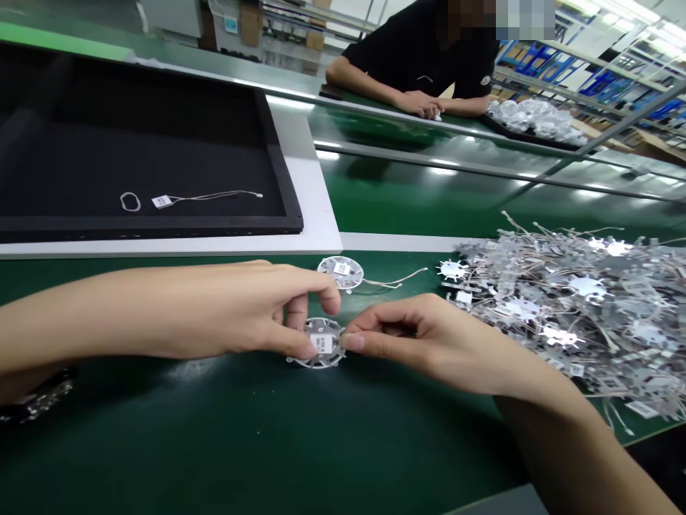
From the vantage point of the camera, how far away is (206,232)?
22.0 cm

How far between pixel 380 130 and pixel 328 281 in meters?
0.742

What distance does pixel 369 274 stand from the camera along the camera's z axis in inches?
11.28

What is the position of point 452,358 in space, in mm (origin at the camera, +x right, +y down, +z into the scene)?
(63, 77, 134)

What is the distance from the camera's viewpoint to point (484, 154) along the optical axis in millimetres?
1103

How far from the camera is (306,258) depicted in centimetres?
28.1

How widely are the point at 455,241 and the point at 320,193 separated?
23.4 cm

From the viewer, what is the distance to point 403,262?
31.6cm

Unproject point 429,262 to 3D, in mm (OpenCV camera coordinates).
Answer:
(124, 10, 329)

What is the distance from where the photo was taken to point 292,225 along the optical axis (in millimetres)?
246

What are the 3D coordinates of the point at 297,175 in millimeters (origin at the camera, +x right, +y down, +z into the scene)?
(-68, -161, 323)

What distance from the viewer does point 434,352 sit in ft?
0.451

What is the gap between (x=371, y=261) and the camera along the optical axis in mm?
304

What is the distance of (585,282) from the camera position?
0.907 ft
